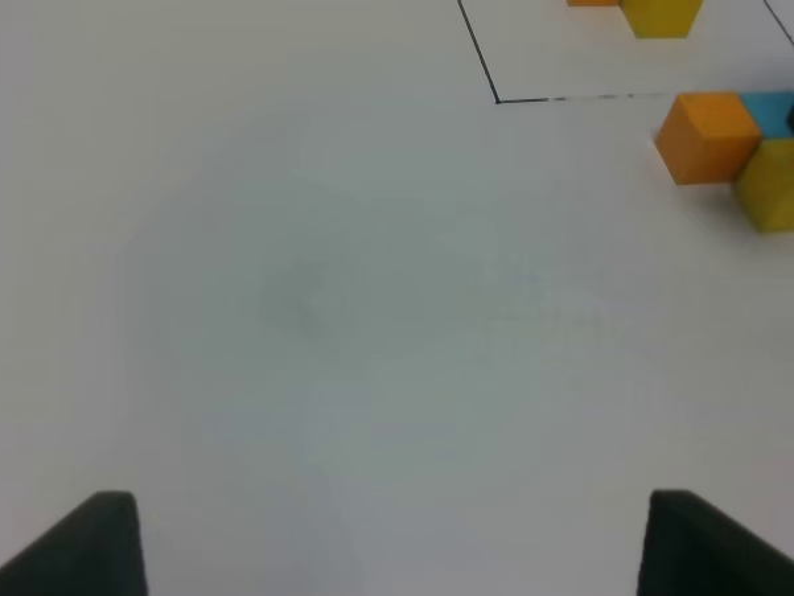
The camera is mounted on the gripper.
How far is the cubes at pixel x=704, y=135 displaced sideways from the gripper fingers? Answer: right by 18.7cm
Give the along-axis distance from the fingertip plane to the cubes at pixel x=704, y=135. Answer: 36.8cm
